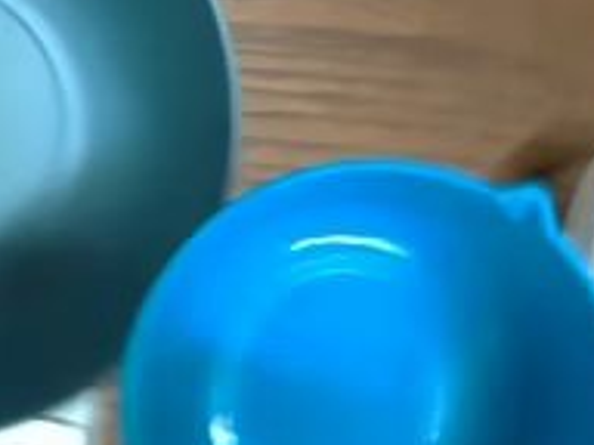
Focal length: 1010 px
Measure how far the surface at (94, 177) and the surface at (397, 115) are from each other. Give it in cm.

14.2 cm

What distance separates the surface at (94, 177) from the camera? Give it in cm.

31.8 cm

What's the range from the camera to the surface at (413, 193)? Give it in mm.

179 mm

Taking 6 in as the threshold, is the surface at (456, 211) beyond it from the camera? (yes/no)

yes

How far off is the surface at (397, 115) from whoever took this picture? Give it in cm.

41.0 cm

